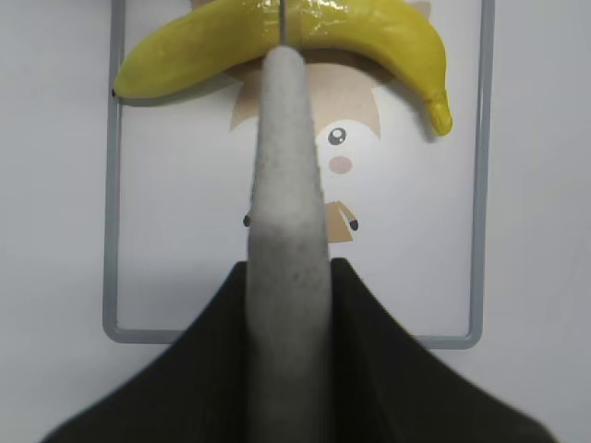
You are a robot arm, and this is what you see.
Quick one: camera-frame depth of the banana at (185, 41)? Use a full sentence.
The banana at (185, 41) appears at a camera distance of 23.2 centimetres.
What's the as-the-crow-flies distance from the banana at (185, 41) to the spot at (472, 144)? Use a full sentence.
Measured in 3D, the distance from the banana at (185, 41) to the spot at (472, 144) is 17.2 centimetres.
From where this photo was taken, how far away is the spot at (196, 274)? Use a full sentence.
The spot at (196, 274) has a depth from the camera of 26.7 centimetres.
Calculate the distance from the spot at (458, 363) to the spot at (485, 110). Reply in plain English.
Straight-line distance, the spot at (458, 363) to the spot at (485, 110): 15.3 centimetres.
